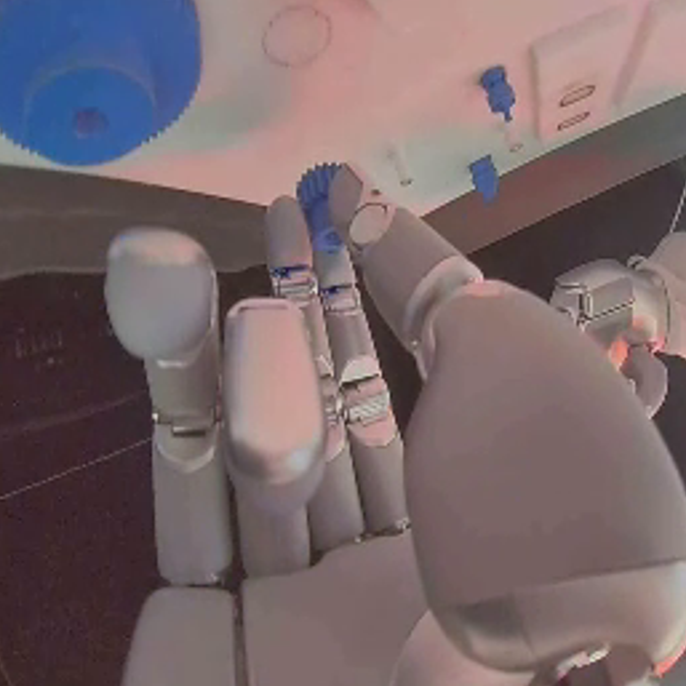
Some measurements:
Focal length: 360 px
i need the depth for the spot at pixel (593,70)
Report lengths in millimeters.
139 mm.
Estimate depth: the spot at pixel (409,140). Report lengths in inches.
7.6 in.
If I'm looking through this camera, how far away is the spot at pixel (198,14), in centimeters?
8.4 cm.
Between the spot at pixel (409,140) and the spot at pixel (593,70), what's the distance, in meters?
0.111 m.
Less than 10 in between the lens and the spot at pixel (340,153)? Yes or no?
Yes.
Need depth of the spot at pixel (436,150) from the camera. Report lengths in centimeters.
21.6 cm.
